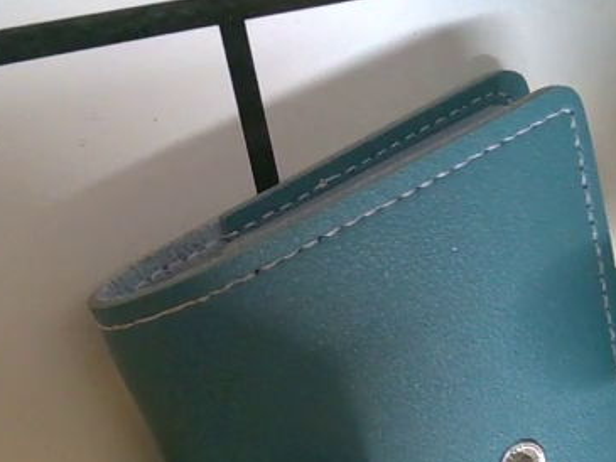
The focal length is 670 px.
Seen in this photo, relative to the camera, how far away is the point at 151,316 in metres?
0.07

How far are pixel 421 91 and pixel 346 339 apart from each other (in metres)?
0.04

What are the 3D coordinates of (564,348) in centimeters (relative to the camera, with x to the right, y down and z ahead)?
(3.8, 1.8, 10.4)

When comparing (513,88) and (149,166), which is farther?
(513,88)

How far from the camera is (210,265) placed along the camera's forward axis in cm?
7.7

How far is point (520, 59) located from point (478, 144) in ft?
0.12

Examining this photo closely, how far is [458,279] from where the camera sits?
9.3cm

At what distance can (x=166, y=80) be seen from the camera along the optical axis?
87 millimetres

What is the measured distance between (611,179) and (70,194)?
0.10 meters

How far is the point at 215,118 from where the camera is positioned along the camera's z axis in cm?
9.1

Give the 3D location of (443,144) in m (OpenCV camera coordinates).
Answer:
(0.017, -0.011, 0.090)

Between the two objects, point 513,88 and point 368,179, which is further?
point 513,88

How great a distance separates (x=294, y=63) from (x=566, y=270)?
5.0 centimetres

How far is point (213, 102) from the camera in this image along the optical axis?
0.299 feet

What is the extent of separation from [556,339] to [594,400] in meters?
0.01

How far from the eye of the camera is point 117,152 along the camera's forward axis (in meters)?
0.09

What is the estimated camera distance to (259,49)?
94mm

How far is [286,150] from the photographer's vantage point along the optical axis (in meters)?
0.10

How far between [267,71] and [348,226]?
1.06 inches

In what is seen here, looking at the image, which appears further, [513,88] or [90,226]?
[513,88]

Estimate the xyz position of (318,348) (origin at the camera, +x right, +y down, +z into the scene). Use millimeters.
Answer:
(1, 15, 84)
